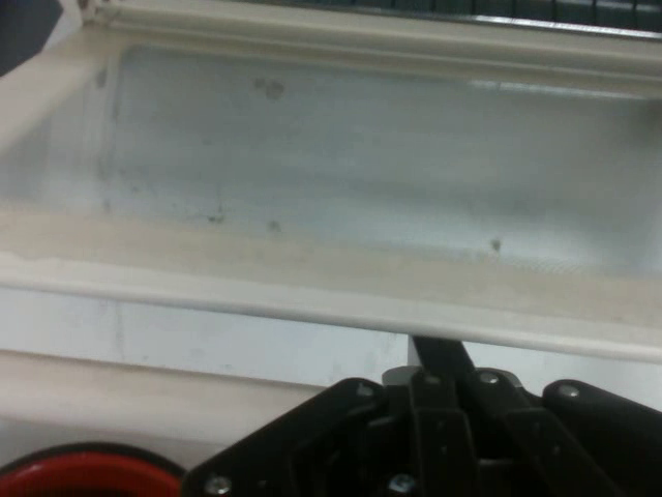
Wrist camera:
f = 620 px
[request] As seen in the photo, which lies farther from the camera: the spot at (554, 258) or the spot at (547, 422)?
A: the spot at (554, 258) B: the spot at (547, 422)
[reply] A
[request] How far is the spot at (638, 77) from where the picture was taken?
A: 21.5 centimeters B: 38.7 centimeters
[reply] B
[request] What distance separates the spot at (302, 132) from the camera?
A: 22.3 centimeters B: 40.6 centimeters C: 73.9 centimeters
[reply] B
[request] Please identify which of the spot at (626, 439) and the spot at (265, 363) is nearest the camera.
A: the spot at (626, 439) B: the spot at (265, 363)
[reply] A
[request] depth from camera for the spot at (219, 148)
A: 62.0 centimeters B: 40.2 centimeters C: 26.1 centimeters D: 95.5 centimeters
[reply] B
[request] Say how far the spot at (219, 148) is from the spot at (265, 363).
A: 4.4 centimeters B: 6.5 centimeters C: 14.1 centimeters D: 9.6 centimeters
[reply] C
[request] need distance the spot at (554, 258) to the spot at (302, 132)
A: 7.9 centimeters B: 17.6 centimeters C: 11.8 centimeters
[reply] B
